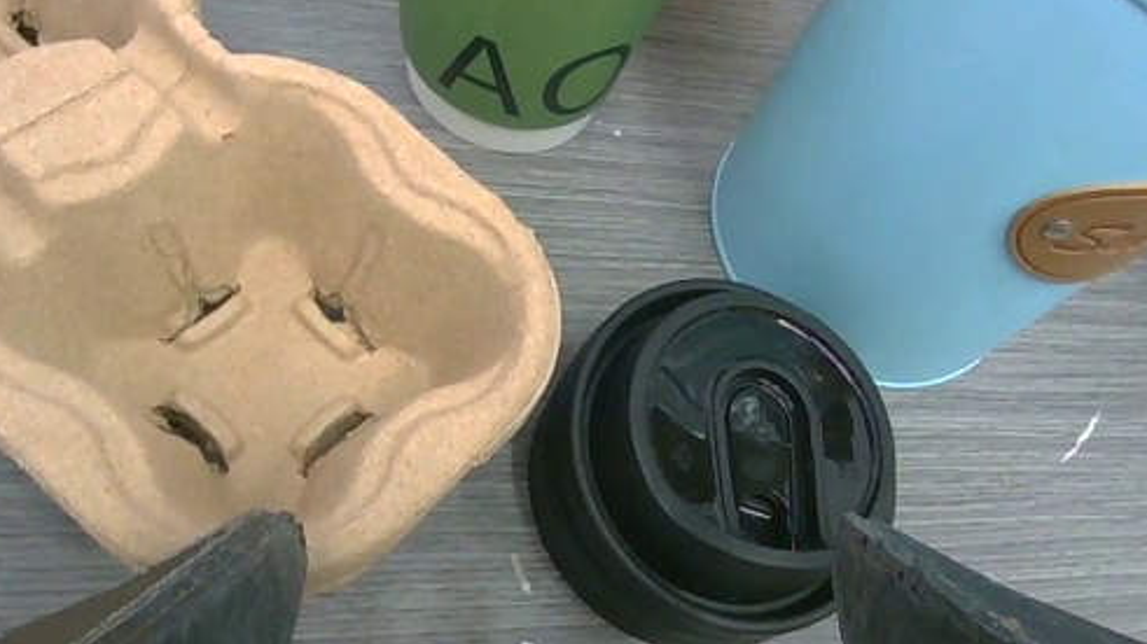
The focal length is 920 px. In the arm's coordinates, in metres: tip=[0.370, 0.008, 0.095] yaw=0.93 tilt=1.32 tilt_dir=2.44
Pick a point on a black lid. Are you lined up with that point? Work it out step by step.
Black lid: at (713, 428)
Spot straight below the gripper: (498, 640)
Error right in the picture ~ 0.040 m
Error up in the picture ~ 0.040 m
Picture right, in the arm's axes = (cos(yaw), sin(yaw)) = (cos(0.93), sin(0.93)) = (0.598, 0.802)
Picture up, in the arm's axes = (-sin(yaw), cos(yaw)) = (-0.802, 0.598)
Move = error right * picture right + error up * picture up = 0.040 * (0.598, 0.802) + 0.040 * (-0.802, 0.598) = (-0.008, 0.056) m
Target = tip + move = (0.370, 0.008) + (-0.008, 0.056) = (0.362, 0.064) m
Length of the move = sqrt((-0.008)**2 + 0.056**2) = 0.057 m
Lined up (within 0.02 m)? 0.057 >= 0.02, so no
